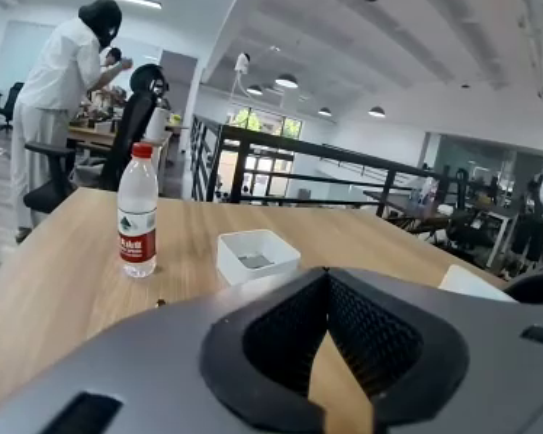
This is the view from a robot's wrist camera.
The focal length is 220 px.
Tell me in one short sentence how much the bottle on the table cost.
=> I can't tell the bottle's price from the photo.
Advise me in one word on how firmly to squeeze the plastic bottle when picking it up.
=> Gently
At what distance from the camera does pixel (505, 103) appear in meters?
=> 2.65 m.
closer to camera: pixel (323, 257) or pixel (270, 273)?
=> Pixel (270, 273).
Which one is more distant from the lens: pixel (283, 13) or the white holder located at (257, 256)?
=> Pixel (283, 13).
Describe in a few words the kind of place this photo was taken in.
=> An indoor office or workshop
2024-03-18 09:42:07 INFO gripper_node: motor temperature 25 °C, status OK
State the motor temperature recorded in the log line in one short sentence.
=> The logged motor temperature is 25 °C.
